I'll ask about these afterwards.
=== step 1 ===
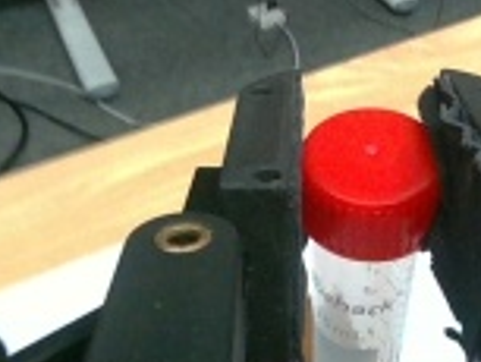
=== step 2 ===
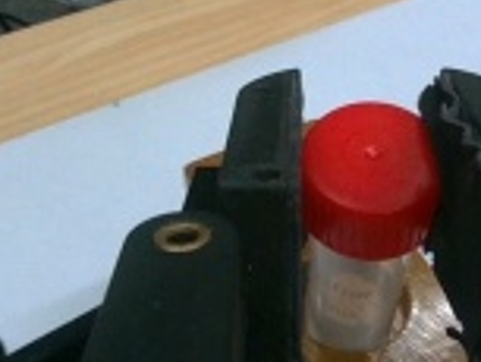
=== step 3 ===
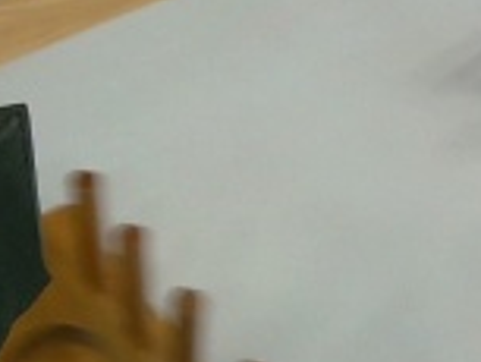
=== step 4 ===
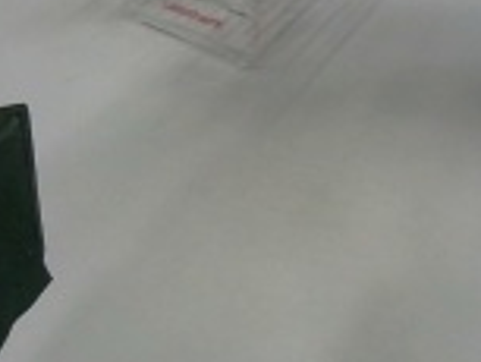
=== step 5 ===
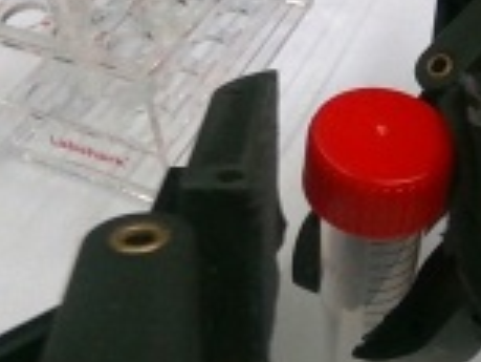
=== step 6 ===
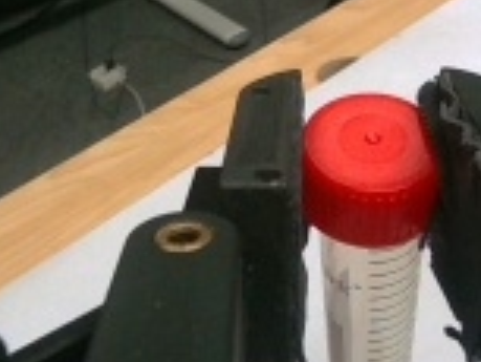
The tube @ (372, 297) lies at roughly 4 inches from the camera.
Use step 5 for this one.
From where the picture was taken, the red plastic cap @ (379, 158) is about 4 inches away.
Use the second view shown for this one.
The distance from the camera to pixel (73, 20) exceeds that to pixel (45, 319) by 5 inches.
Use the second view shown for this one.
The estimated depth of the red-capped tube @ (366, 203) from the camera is 3 inches.
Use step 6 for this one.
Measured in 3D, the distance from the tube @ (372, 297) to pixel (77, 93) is 64 inches.
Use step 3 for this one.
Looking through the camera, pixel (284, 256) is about 12 inches away.
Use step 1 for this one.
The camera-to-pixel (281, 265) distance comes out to 3 inches.
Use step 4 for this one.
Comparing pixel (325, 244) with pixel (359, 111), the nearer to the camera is pixel (325, 244).
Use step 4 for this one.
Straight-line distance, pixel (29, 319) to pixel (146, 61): 6 inches.
